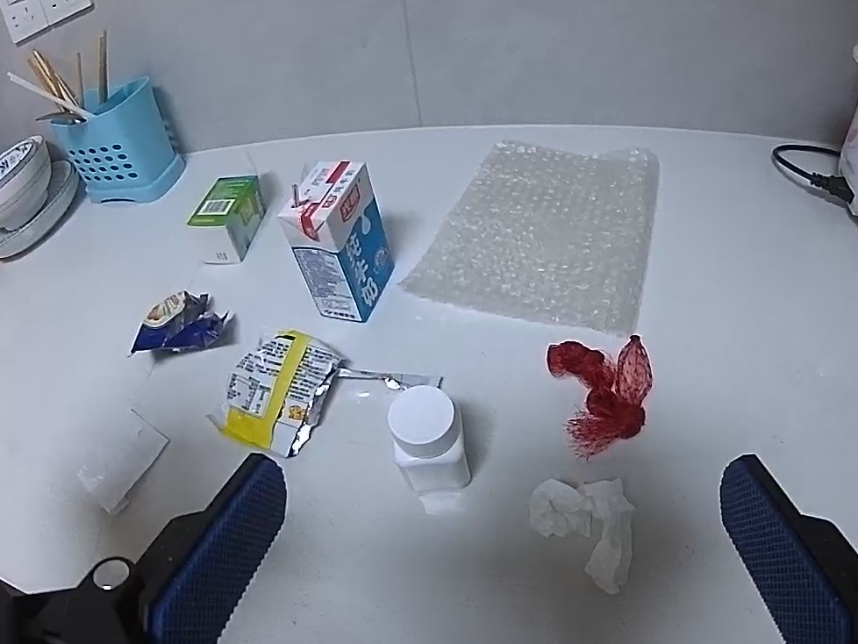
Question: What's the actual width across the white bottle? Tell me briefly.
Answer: About 3.8 cm.

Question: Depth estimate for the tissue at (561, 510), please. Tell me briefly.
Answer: It's about 29.0 cm away.

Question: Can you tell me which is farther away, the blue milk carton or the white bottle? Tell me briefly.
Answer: Probably the blue milk carton.

